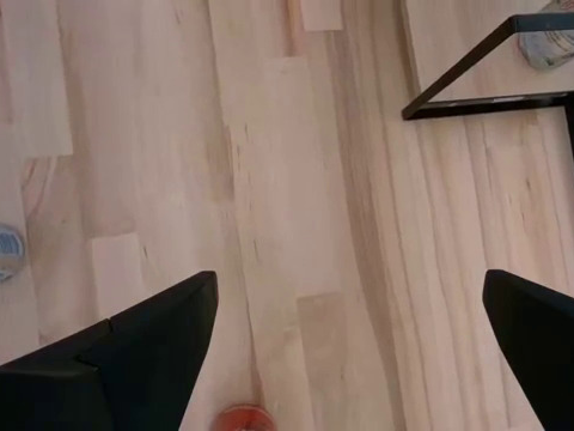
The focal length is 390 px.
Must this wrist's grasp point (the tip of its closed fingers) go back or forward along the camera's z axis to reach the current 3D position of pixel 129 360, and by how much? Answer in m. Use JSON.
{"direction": "back", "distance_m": 0.039}

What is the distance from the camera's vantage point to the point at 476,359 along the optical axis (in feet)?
1.299

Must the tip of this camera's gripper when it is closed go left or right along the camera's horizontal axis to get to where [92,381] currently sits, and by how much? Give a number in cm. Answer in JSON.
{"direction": "left", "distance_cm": 4.8}

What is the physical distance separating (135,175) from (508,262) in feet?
1.302

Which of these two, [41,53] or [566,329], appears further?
[41,53]

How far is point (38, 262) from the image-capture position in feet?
1.191

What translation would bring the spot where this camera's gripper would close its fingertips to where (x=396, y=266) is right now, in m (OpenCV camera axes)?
(0.094, 0.034, 0.286)

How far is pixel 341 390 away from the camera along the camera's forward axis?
380 mm

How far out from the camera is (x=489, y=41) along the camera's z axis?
0.805ft

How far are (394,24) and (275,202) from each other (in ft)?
0.765

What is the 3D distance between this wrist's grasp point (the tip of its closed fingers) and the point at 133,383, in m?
0.061

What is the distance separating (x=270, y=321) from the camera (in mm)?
378

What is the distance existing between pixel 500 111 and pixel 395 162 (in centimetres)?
14.0

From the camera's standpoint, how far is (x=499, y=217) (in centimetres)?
40.9

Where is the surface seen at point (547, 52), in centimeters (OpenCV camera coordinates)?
(24.6, -15.5, 34.5)

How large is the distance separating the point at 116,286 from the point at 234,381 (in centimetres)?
14.1

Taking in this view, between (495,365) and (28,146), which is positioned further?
(495,365)

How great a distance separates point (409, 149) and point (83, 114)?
1.055 ft

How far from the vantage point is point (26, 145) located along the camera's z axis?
369 mm

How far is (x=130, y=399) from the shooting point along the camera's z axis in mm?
70

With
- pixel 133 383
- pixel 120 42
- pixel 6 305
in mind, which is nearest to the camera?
pixel 133 383

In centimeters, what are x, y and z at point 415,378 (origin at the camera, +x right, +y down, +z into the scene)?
(13.3, 16.8, 38.8)

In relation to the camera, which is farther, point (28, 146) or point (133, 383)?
point (28, 146)

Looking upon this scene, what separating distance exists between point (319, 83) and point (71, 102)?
0.237 meters

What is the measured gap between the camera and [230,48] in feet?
1.287

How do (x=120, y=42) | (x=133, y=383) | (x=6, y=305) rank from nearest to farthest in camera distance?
1. (x=133, y=383)
2. (x=6, y=305)
3. (x=120, y=42)

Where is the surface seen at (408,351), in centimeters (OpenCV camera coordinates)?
(12.5, 14.0, 38.9)
